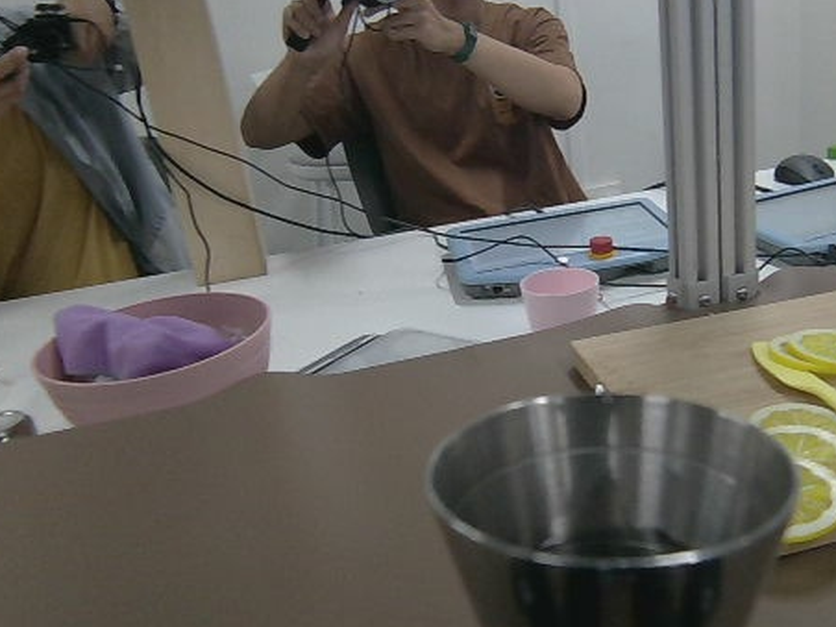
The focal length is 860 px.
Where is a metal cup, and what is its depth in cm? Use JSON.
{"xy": [613, 587], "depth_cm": 13.0}
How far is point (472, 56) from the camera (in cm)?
133.5
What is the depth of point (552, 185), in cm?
158.9
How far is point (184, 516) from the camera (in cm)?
46.9
